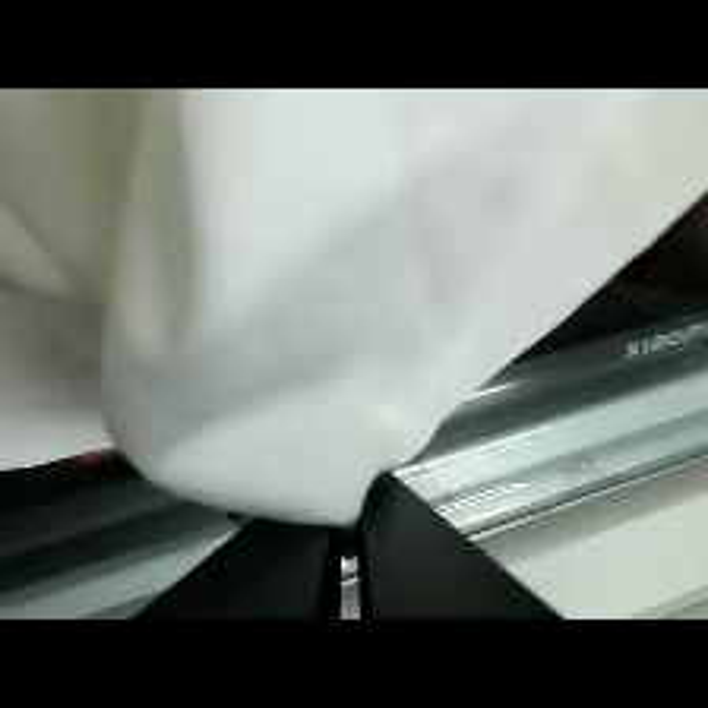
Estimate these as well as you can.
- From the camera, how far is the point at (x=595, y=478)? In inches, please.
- approximately 8.9 in
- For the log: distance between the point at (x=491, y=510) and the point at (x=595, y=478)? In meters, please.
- approximately 0.034 m
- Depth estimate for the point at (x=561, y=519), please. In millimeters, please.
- approximately 230 mm
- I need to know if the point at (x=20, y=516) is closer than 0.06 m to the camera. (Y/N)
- N
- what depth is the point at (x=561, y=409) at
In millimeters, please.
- approximately 204 mm
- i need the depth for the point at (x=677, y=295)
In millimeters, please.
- approximately 194 mm
